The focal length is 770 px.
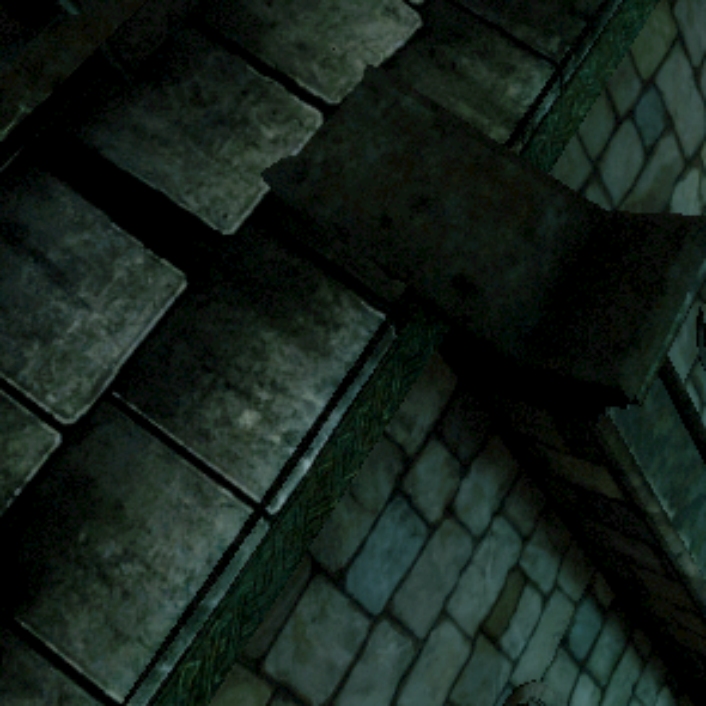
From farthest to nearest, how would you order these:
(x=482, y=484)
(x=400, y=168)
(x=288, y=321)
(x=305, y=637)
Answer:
(x=482, y=484) → (x=305, y=637) → (x=400, y=168) → (x=288, y=321)

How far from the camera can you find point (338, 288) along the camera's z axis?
8.49 feet

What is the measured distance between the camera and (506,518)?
3.69m

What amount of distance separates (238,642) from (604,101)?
2.88m

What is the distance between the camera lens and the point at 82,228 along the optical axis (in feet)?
8.04

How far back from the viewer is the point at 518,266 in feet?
8.89

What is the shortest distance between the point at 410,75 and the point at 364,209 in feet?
2.04

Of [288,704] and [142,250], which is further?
[288,704]

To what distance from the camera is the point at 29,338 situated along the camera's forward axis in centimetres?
234

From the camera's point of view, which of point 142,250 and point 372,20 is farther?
point 372,20

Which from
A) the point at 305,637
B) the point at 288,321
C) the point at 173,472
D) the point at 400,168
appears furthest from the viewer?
the point at 305,637

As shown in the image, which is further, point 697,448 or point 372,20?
point 697,448

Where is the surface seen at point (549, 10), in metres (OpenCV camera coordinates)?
(0.80, -1.41, 3.06)

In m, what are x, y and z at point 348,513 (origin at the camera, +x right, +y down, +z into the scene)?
(-0.03, 0.58, 2.98)

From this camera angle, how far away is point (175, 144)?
259cm

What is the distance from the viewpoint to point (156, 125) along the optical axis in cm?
260

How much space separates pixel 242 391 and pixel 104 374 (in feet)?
1.43

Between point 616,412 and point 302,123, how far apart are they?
1626 mm

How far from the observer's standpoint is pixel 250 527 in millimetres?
2497

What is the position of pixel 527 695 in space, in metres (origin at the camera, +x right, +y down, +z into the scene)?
(0.83, 1.64, 4.04)

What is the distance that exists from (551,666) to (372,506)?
5.78 ft

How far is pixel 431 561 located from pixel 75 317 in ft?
6.01

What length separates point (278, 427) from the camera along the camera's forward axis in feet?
7.98
